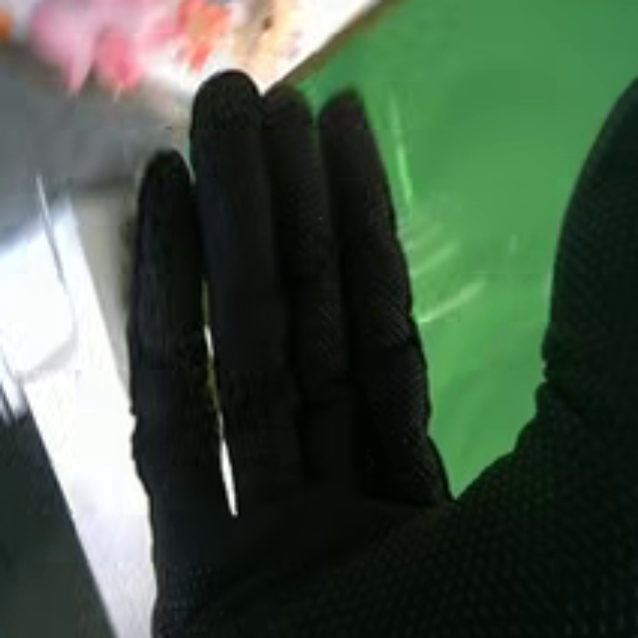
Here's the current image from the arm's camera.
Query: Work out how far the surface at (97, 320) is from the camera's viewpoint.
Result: The distance between the lens and the surface at (97, 320) is 102.3 inches.
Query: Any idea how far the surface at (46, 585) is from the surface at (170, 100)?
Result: The distance separating the surface at (46, 585) and the surface at (170, 100) is roughly 23.9 inches.
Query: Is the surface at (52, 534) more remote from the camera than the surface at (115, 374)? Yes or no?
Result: no
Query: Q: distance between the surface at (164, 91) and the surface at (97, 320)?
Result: The distance of the surface at (164, 91) from the surface at (97, 320) is about 109.3 inches.
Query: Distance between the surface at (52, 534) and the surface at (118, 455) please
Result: distance from the surface at (52, 534) to the surface at (118, 455) is roughly 93.4 inches
